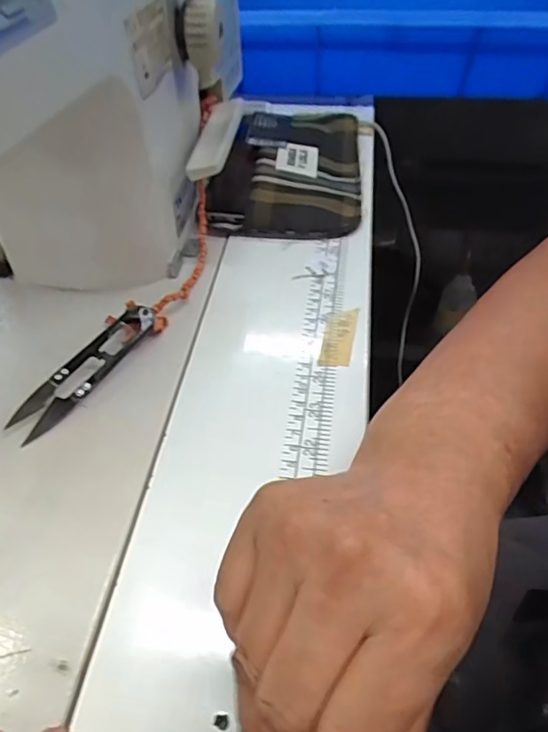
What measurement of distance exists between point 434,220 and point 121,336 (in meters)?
1.070

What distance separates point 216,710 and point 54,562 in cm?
9.6

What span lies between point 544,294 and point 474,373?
0.254 ft

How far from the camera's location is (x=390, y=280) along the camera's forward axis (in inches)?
37.06

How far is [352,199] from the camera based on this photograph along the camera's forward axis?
452 mm

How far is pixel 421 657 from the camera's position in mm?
148

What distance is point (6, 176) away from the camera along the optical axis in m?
0.325

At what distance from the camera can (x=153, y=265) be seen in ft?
1.241

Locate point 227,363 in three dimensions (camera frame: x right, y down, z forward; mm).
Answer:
(-28, -2, 329)

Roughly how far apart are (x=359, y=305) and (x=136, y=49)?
0.195 metres

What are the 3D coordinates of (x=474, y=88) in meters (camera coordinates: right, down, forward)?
(0.230, -0.318, 0.638)

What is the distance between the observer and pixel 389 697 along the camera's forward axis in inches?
5.81

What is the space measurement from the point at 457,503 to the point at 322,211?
28.0cm

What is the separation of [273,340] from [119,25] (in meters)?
0.184

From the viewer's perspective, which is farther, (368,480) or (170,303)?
(170,303)

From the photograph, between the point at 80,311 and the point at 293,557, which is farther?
the point at 80,311

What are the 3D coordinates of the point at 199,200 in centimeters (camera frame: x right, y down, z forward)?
(-5.6, -12.5, 42.2)

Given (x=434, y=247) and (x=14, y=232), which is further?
(x=434, y=247)

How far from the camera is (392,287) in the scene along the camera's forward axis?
37.37 inches

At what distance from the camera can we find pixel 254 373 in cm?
32.1

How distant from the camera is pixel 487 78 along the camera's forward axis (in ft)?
2.068

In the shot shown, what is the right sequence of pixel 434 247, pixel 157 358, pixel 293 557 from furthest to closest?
1. pixel 434 247
2. pixel 157 358
3. pixel 293 557

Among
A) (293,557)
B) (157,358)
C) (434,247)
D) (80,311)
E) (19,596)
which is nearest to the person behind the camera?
(293,557)
